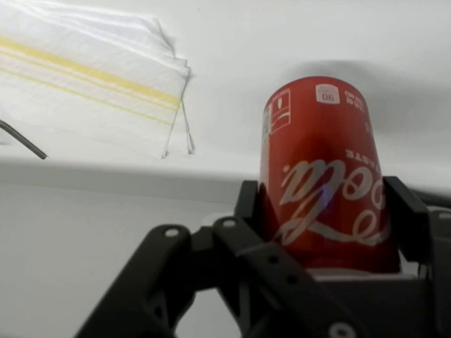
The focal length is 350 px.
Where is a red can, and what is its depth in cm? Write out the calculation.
Pixel: (322, 189)
Opposite edges: (259, 193), (380, 168)
Span in the image = √((380 − 259)² + (193 − 168)²) = 124 px
True span ≈ 5.2 cm
Distance = focal length × true span ÷ span in the image = 350 × 5.2 ÷ 124 = 14.7 cm
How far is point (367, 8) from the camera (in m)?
0.171
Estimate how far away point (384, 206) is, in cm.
14.1
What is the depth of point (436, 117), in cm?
23.5
